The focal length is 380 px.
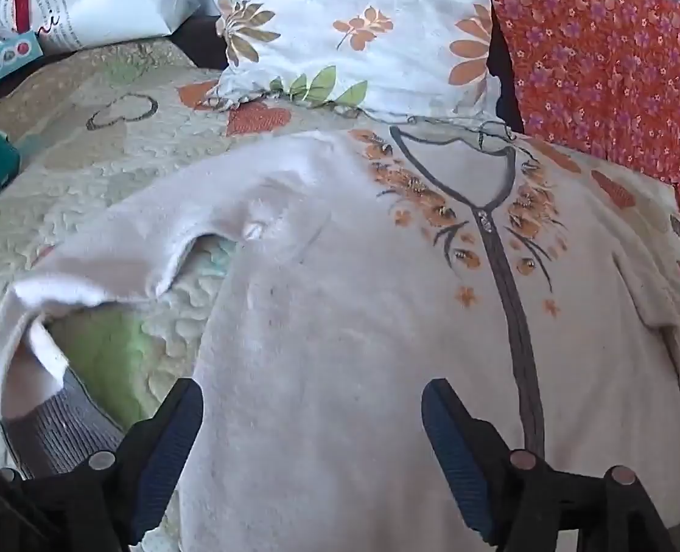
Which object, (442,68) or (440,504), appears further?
(442,68)

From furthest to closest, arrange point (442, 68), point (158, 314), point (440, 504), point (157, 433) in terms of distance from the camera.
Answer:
point (442, 68), point (158, 314), point (440, 504), point (157, 433)

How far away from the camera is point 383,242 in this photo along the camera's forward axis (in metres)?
0.322

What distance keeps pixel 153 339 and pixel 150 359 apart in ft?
0.051

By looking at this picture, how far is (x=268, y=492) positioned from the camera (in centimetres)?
17.3

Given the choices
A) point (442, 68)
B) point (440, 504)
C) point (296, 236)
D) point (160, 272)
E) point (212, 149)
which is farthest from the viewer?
point (442, 68)

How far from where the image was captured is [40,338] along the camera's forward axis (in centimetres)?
16.9

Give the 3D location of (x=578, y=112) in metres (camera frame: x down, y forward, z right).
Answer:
(-0.289, 0.519, 0.426)

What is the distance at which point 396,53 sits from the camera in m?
0.429

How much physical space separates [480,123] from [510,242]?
255 mm

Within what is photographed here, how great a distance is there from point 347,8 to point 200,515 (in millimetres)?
563

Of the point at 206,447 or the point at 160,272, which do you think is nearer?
the point at 206,447

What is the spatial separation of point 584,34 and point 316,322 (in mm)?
620

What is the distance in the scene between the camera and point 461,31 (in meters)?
0.413

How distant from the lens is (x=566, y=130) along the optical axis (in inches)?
21.70

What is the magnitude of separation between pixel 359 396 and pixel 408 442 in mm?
41

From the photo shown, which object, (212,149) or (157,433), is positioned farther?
(212,149)

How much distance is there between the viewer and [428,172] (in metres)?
0.402

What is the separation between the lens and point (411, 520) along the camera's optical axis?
0.171m

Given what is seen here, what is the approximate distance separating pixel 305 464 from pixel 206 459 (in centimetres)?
5.5

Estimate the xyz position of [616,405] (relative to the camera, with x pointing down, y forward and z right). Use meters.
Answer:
(0.098, 0.223, 0.219)

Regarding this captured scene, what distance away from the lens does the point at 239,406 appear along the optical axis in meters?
0.201

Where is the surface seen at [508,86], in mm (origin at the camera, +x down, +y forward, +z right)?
(-315, 523, 285)
